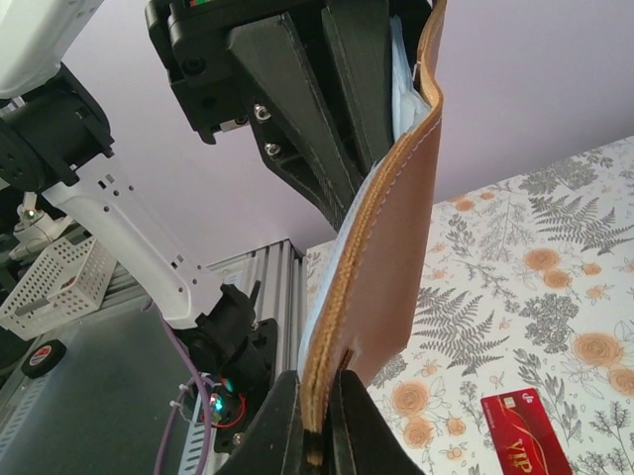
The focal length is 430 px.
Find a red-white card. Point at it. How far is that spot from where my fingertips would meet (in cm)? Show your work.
Where the fingertips would meet: pixel (324, 392), depth ≈ 9.5 cm
Red-white card: pixel (528, 447), depth ≈ 37.9 cm
Ahead = object depth − fingertip depth = 37.9 − 9.5 = 28.4 cm
Right of the fingertips ≈ 18.9 cm
Down from the fingertips ≈ 15.2 cm
Straight-line distance = √(ahead² + right² + down²) = √(28.4² + 18.9² + 15.2²) = 37.3 cm
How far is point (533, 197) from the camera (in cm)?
64.3
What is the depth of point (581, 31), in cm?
61.6
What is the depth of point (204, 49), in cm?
13.8
